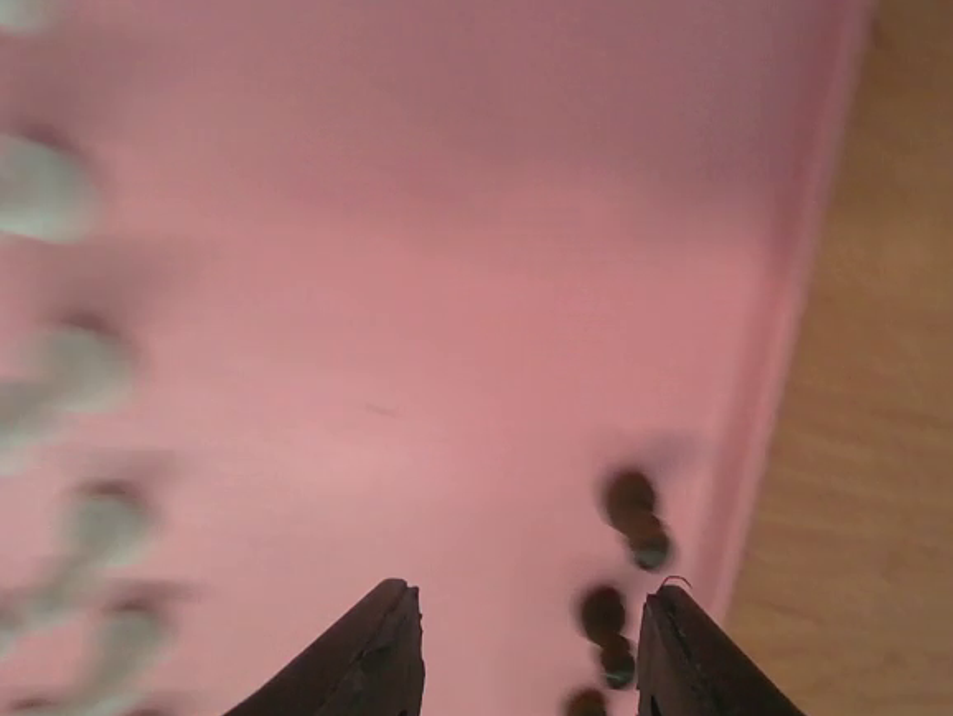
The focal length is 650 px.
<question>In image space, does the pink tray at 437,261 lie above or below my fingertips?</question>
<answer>In the photo, the pink tray at 437,261 is above the fingertips.</answer>
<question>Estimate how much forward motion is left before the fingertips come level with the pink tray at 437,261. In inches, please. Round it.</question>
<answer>Around 3 in to go.</answer>
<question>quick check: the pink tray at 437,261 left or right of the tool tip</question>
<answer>Left!</answer>
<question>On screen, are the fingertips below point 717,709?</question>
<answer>No.</answer>
